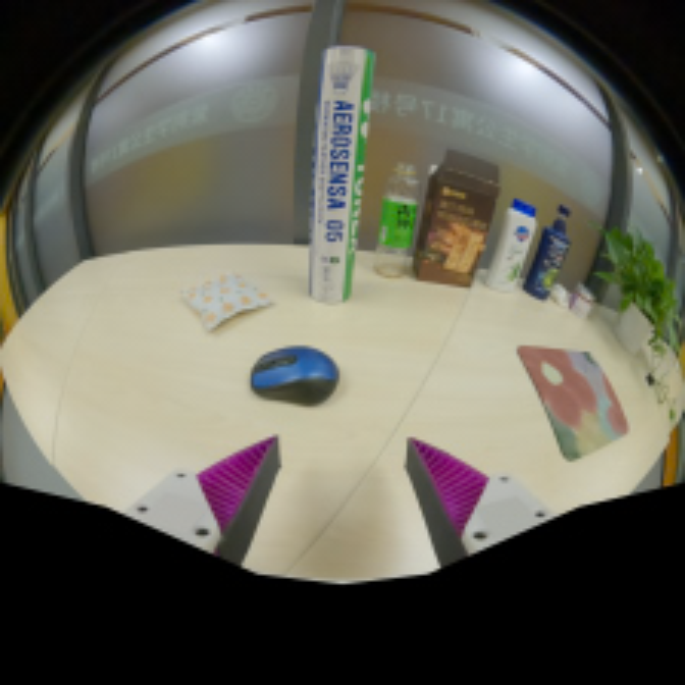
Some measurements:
Let's figure out how wide the mouse located at 307,377 is. A rough figure will do.
=> Roughly 0.06 m.
In the real world, how long is the mouse located at 307,377? A rough figure will do.
=> Roughly 0.09 m.
Where along the depth axis is the mouse located at 307,377, counting from the camera? A rough figure will do.
=> Roughly 0.25 m.
